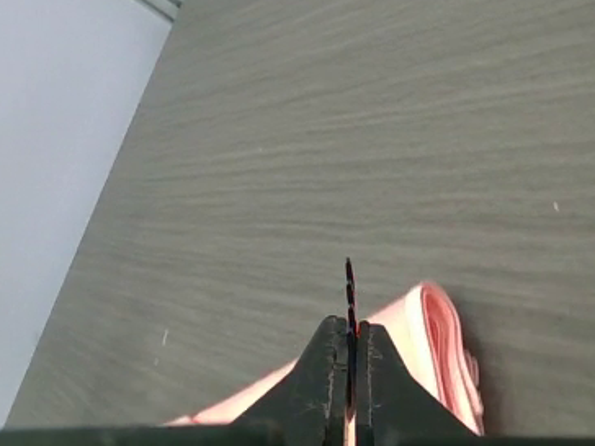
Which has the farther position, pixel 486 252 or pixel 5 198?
pixel 5 198

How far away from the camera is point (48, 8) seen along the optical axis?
691 mm

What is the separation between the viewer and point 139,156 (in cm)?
62.8

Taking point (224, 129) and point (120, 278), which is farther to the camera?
point (120, 278)

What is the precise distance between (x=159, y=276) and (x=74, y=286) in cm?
16.7

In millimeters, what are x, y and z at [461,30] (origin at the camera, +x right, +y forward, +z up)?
(88, 341, 103)

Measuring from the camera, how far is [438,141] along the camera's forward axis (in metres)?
0.320

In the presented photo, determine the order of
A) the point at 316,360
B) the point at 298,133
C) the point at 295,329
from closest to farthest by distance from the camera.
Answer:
the point at 316,360 < the point at 295,329 < the point at 298,133

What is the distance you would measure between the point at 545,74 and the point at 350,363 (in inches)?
8.55

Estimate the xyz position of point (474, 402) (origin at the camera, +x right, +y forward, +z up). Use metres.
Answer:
(0.065, 0.227, -0.066)

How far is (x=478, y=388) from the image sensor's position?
24.0 centimetres

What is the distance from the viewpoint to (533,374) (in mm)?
227

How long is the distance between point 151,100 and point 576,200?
505 millimetres

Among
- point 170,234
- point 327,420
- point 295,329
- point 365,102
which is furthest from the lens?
point 170,234

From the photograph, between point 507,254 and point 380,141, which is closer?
point 507,254

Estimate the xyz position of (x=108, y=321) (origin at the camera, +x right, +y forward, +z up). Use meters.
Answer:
(-0.152, 0.533, -0.080)

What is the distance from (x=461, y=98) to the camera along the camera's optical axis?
319 mm

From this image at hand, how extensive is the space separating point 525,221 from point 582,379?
0.073 m

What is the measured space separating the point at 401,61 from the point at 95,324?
13.38 inches

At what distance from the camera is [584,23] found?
0.912 feet

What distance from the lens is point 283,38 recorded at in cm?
49.9

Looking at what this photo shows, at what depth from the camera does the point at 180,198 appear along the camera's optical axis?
523 mm

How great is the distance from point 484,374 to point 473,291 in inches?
1.49
